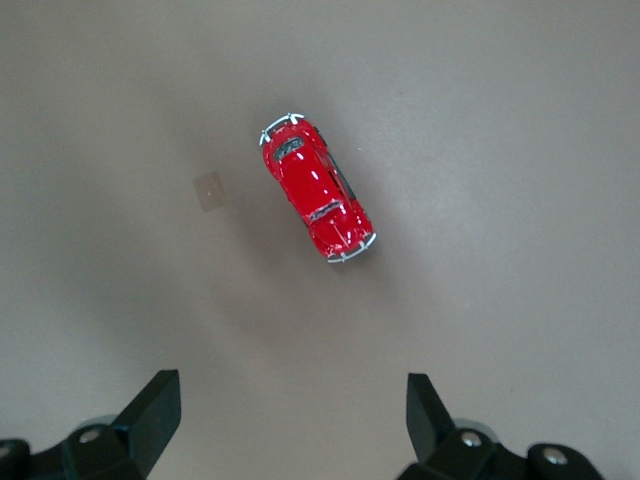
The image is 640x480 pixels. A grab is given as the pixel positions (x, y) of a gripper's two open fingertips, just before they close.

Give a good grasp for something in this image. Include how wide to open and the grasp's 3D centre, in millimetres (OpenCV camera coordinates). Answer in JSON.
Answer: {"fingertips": [[283, 208], [354, 165]], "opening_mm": 64, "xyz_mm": [-3, -42, 297]}

